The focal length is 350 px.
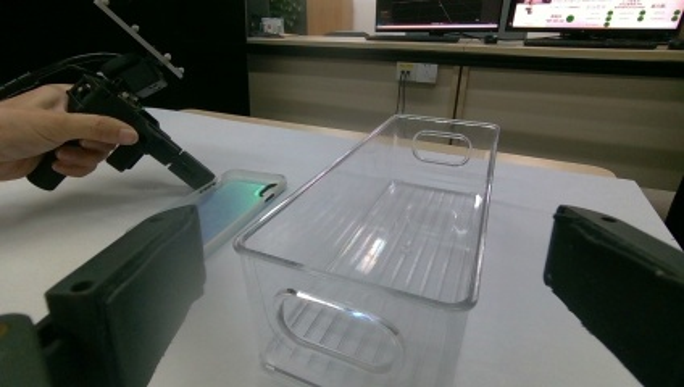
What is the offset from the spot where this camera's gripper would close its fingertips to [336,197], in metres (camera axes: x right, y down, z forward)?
(-0.012, -0.003, 0.130)

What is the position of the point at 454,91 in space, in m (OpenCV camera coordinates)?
(0.467, -0.422, 1.451)

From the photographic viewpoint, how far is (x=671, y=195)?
4.130 ft

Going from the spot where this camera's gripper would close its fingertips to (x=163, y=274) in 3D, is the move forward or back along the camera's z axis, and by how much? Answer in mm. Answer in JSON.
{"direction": "back", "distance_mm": 43}

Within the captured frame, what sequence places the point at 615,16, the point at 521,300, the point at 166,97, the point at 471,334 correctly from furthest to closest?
the point at 615,16 > the point at 166,97 > the point at 521,300 > the point at 471,334

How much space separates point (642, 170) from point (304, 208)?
161.9 cm

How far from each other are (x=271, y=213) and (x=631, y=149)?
1.604 m

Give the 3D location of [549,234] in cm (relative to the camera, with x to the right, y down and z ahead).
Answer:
(16.8, 3.4, 28.1)

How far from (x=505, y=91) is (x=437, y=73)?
0.275 m

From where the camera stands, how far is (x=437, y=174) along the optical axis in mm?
356

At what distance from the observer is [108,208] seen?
0.328 metres

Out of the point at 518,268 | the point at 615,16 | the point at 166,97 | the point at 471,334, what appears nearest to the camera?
the point at 471,334

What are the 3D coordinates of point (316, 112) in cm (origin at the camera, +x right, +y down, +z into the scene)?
(-11.9, -39.6, 171.8)

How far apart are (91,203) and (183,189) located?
0.084 m

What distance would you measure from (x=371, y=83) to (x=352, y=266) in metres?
1.425

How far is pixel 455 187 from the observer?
1.153 ft

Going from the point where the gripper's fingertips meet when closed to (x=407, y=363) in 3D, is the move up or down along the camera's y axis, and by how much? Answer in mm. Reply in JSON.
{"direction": "down", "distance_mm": 59}

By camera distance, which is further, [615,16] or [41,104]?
[615,16]

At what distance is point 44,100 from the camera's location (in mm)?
295

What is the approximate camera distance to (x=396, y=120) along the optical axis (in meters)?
0.344

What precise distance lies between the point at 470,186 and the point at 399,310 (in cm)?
25.6

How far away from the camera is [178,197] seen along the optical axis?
347 mm

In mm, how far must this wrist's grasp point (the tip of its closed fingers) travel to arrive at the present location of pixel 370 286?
28

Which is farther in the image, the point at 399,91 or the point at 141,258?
the point at 399,91

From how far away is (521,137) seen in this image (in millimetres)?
1436

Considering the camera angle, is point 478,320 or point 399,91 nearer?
point 478,320

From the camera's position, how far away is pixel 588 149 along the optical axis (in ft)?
4.474
